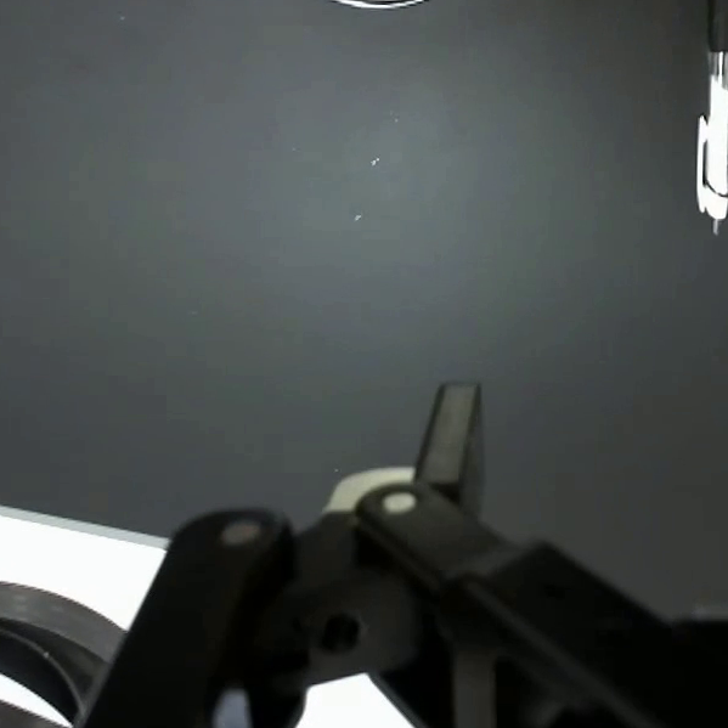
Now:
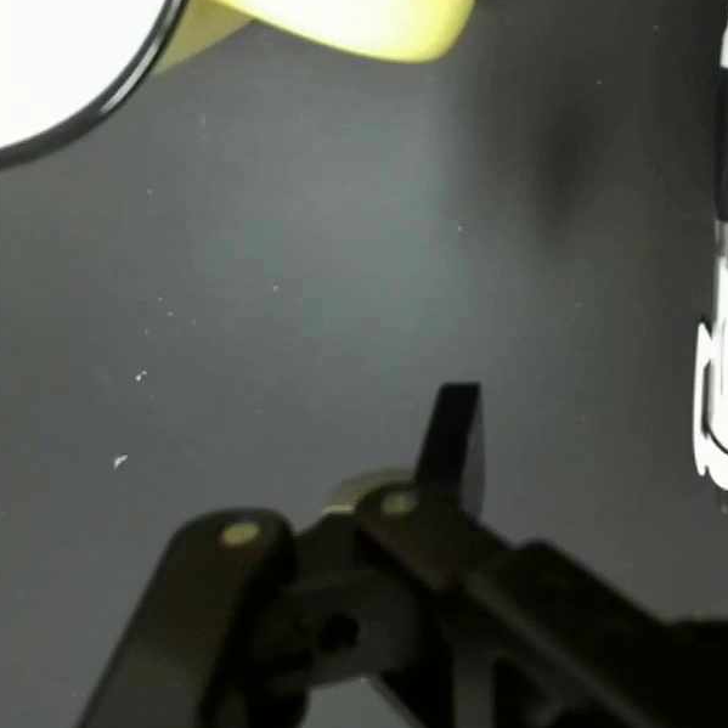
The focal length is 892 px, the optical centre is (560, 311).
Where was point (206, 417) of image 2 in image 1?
[411, 187]
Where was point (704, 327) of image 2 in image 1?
[703, 120]
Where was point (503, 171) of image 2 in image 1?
[590, 29]
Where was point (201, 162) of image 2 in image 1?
[421, 27]
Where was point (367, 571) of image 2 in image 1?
on the gripper
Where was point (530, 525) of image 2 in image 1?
[600, 253]
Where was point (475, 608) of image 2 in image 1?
on the gripper
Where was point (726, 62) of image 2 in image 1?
out of view
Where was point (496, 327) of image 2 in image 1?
[584, 124]
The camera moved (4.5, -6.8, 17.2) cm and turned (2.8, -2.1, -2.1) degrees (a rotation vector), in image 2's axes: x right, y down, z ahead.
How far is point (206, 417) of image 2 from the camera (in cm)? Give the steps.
Match in image 1: (411, 187)
Lens distortion: small
Without the rotation = (411, 187) rotated by (-2.8, 2.1, 2.1) degrees = (449, 227)
Shift in x = 449 - 206 = 243 px
Pixels from centre = 449 - 560 = -111 px
Depth = (focal length * move right - pixels from centre * move ahead) / shift = (892 * 4.5 - (-111) * 17.2) / 243 = (4014 - (-1909.2)) / 243 = 5923.2 / 243 = 24.4 cm
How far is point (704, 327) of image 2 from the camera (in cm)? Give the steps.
Match in image 1: (703, 120)
Lens distortion: small
Without the rotation = (703, 120) rotated by (-2.8, 2.1, 2.1) degrees = (741, 170)
Shift in y = 170 - 327 = -157 px
Pixels from centre = 170 - 311 = -141 px
Depth = (focal length * move down - pixels from centre * move ahead) / shift = (892 * (-6.8) - (-141) * 17.2) / (-157) = (-6065.6 - (-2425.2)) / (-157) = -3640.4 / (-157) = 23.2 cm
